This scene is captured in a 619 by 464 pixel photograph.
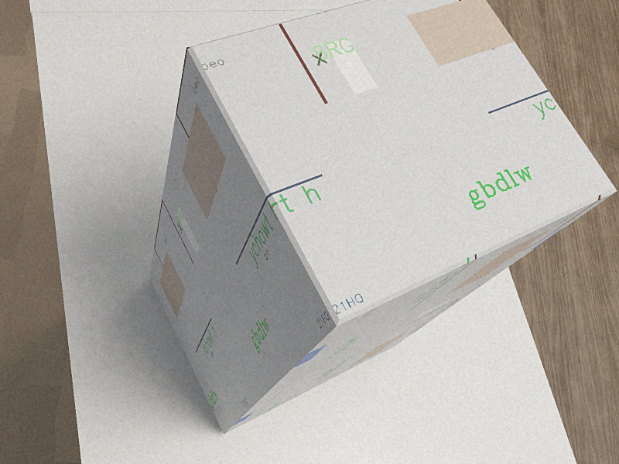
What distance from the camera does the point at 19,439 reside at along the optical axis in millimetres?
647

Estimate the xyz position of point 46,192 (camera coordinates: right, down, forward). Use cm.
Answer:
(-28.1, -4.3, 74.9)

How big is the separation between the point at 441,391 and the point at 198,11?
0.196m

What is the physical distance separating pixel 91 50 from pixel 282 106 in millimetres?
183

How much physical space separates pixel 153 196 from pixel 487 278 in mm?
138

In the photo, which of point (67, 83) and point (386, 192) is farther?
point (67, 83)

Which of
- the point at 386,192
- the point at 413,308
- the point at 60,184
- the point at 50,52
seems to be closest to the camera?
the point at 386,192

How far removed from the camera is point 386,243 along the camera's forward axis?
133mm

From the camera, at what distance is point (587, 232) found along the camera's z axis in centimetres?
211.2

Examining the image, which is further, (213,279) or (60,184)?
(60,184)

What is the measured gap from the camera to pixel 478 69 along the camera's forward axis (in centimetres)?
15.8

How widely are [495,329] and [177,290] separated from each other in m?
0.137

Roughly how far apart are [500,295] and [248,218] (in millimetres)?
182

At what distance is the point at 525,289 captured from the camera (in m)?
1.973

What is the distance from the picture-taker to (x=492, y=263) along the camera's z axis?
0.163m

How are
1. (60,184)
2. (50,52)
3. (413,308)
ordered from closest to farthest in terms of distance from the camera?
(413,308) → (60,184) → (50,52)

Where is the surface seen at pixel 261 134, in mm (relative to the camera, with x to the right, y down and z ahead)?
(-9, -19, 136)

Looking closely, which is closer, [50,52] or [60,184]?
[60,184]

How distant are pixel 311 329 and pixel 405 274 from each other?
21 mm

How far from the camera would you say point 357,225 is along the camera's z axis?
0.133 m

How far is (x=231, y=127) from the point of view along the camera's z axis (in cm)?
13.5

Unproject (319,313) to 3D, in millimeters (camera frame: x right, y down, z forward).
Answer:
(2, 15, 130)

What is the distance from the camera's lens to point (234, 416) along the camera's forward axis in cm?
22.0
